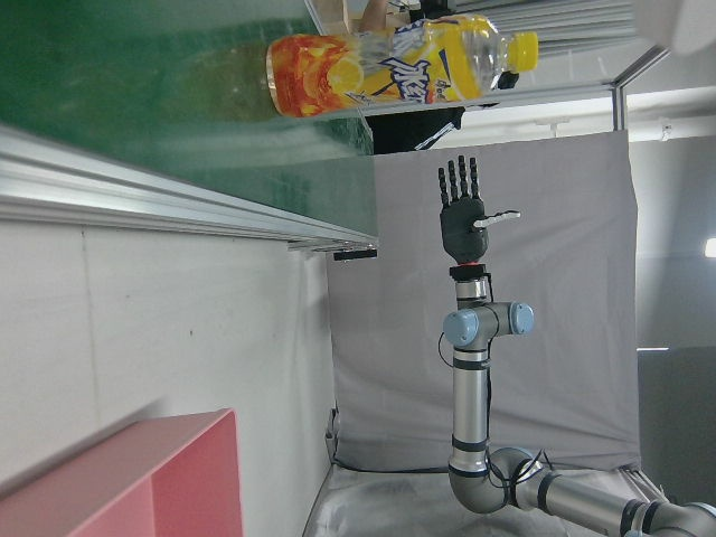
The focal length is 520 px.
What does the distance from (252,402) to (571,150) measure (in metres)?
1.181

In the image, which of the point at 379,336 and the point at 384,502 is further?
the point at 379,336

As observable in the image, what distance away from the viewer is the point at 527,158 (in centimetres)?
154.8

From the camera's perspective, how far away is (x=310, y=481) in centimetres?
128.4

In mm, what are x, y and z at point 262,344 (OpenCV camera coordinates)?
(-185, 144, 977)

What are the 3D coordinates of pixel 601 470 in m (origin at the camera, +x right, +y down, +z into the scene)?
(0.729, 0.612, 1.556)

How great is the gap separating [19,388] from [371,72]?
0.378 metres

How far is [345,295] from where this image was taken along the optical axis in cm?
164.0

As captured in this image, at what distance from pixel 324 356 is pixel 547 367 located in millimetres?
675

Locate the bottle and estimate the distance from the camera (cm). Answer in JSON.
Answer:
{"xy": [408, 67], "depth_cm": 42.3}

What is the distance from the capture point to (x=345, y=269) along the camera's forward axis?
1.635 meters

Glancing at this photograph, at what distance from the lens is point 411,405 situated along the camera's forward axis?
5.375 feet

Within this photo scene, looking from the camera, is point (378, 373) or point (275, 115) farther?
point (378, 373)

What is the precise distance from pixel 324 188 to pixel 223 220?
36.7 centimetres

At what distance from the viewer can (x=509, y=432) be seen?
158.4 cm

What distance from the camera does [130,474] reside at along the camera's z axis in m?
0.391

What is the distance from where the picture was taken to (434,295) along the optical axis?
1.603 m

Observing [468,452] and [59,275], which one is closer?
[59,275]
